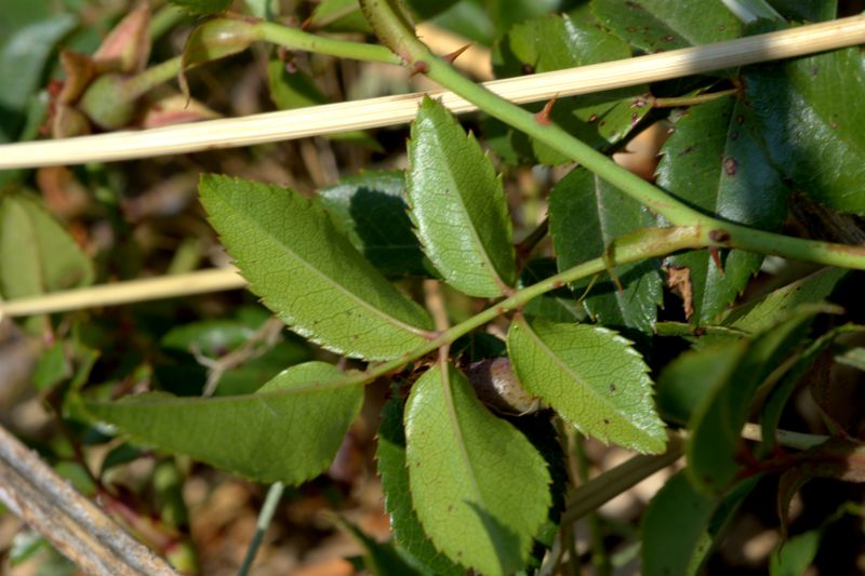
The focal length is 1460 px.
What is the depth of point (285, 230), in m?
0.16
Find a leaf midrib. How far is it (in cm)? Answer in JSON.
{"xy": [330, 279], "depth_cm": 15.9}
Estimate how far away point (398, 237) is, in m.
0.18
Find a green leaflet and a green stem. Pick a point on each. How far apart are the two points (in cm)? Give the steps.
Green leaflet: pixel (249, 425), depth ≈ 14.5 cm
Green stem: pixel (572, 275), depth ≈ 15.9 cm
Difference in the image plane ≈ 3.7 cm
Depth difference = 15.9 - 14.5 = 1.4 cm
Total distance = √(difference in the image plane² + depth difference²) = √(3.7² + 1.4²) = 4.0 cm
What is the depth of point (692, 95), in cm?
17.8
